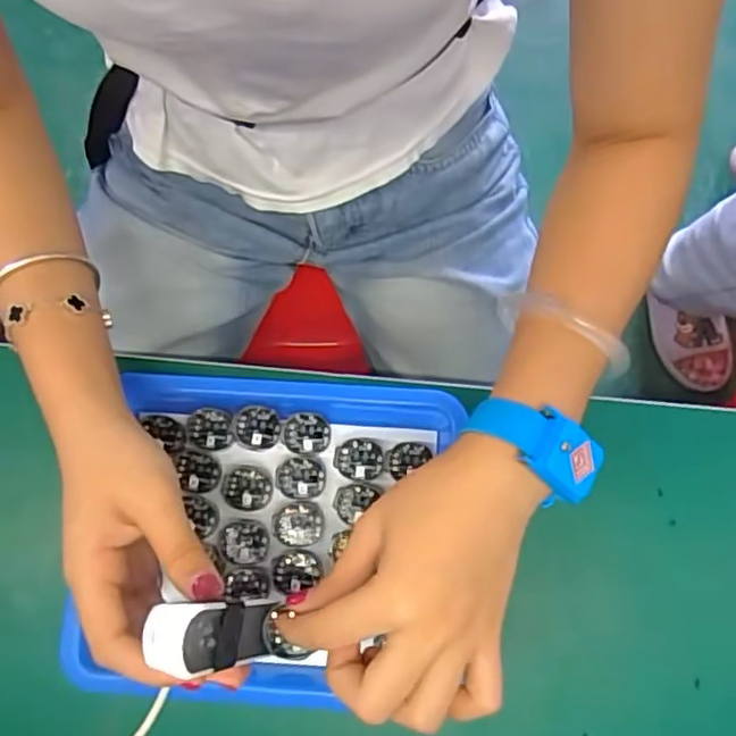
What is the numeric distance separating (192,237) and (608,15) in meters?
0.352

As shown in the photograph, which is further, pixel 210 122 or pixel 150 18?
pixel 210 122

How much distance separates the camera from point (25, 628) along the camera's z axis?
1.319 feet

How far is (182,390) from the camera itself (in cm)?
42.2

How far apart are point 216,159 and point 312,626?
1.065ft

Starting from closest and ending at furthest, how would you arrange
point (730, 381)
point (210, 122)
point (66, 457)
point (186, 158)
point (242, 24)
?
point (242, 24), point (66, 457), point (210, 122), point (186, 158), point (730, 381)

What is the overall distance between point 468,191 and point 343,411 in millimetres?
237

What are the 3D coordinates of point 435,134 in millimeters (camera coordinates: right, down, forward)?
(47, -164, 482)

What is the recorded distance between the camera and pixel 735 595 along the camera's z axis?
0.395 meters

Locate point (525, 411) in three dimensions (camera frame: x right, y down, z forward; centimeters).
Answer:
(7.0, 1.9, 30.5)

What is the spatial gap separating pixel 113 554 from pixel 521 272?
405 millimetres

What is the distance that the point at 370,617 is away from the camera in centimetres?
27.6

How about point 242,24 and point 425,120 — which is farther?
point 425,120

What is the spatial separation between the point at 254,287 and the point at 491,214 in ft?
0.679

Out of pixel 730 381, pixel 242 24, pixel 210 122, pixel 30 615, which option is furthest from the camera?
pixel 730 381

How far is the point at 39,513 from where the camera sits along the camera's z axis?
0.416 m

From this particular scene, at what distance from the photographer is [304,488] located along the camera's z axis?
400 mm

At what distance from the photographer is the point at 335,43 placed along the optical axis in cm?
30.9

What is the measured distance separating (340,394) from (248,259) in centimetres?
19.8

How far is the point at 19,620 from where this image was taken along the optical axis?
0.404m

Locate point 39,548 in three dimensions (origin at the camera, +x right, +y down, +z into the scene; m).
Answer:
(-0.197, 0.108, 0.412)

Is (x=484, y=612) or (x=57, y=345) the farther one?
(x=57, y=345)

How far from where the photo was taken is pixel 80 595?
28.8 centimetres
